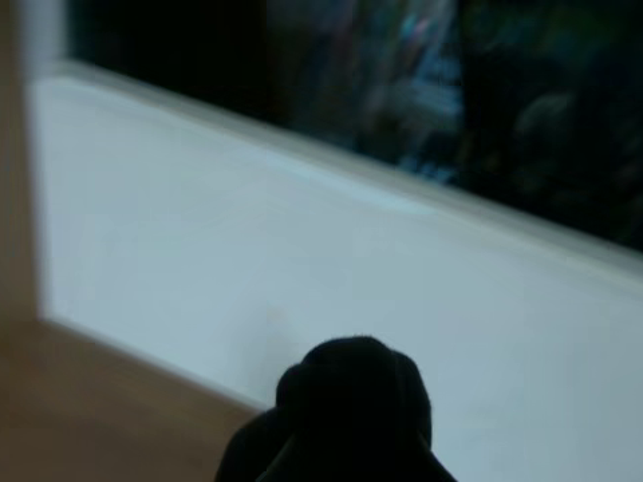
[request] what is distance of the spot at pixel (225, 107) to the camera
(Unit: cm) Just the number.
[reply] 50.9
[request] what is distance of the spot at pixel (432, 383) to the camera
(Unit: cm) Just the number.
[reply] 52.3
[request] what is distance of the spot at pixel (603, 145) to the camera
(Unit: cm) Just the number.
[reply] 40.5
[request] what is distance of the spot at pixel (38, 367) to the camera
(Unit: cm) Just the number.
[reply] 60.4
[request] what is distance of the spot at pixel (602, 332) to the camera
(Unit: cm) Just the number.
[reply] 43.4
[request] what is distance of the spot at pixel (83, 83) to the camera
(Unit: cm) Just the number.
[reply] 51.8
